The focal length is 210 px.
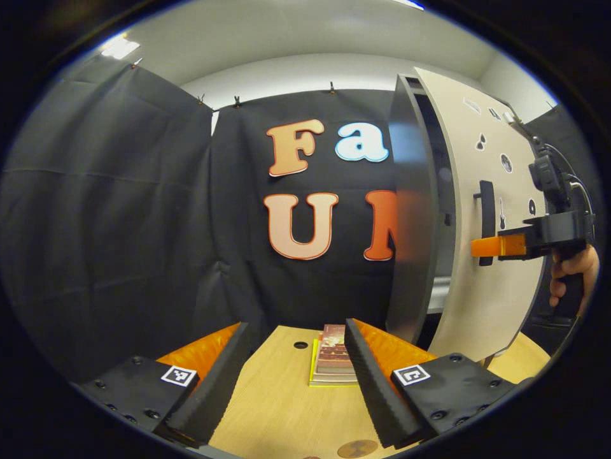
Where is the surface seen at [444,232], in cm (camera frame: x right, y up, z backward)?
(45.9, -1.0, -55.6)

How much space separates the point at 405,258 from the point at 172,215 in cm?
84.2

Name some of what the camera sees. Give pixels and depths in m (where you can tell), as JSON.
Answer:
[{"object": "wooden table", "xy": [272, 408]}, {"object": "cabinet", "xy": [409, 223], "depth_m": 0.495}, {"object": "round brown coaster", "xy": [358, 449]}]

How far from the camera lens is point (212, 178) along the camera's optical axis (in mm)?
877

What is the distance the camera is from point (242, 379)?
1.424ft

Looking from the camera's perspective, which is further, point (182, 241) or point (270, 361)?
point (182, 241)

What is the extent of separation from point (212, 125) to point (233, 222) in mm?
628

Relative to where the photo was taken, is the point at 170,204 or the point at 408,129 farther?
the point at 170,204

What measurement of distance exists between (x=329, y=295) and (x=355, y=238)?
0.294m

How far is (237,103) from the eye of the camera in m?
0.869

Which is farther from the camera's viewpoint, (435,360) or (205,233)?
(205,233)

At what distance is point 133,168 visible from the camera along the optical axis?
0.499 m

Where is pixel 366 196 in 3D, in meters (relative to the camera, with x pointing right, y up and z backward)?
(0.240, 0.145, -0.758)

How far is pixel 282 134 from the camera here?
0.838m

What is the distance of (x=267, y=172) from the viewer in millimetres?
860

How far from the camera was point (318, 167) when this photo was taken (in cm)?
81.4

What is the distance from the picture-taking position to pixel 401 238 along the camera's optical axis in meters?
0.585

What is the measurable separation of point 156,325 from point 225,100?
1.375m
